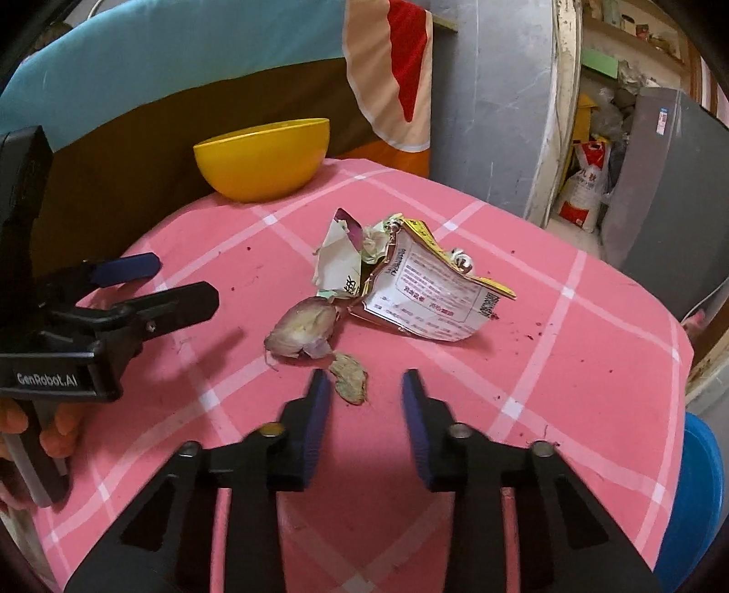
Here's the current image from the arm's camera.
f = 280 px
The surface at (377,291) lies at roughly 14.2 cm from the camera.
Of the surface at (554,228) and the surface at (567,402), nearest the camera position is the surface at (567,402).
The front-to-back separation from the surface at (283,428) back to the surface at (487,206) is 15.5 cm.
